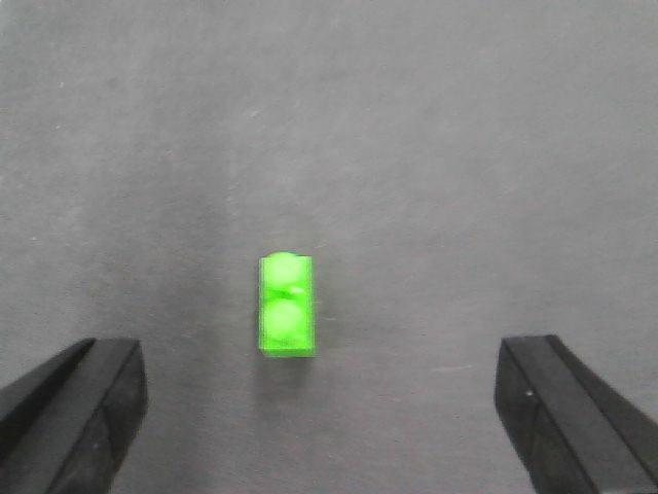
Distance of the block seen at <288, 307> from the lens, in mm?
About 321 mm.
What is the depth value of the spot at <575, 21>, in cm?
About 47.4 cm.
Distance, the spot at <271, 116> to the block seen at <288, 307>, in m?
About 0.188 m.
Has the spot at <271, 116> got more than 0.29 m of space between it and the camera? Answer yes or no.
Yes.
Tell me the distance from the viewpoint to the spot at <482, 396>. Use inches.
About 13.5 in.
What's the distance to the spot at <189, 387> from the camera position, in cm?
About 35.1 cm.
